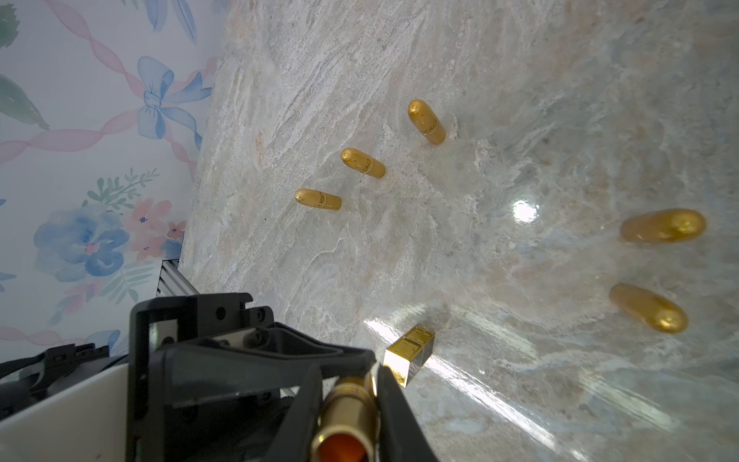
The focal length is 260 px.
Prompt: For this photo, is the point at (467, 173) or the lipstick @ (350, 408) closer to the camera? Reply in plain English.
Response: The lipstick @ (350, 408) is in front.

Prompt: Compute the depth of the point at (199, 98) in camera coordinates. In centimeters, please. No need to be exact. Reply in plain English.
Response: The point at (199, 98) sits about 57cm away.

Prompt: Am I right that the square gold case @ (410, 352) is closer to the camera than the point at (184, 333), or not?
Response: No

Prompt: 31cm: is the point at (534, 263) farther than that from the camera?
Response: No

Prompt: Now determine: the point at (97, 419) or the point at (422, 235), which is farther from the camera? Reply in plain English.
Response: The point at (422, 235).

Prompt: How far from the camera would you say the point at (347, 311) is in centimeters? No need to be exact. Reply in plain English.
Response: It's 34cm away.

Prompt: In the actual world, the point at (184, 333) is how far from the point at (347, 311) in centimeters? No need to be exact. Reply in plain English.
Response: Looks like 23cm.

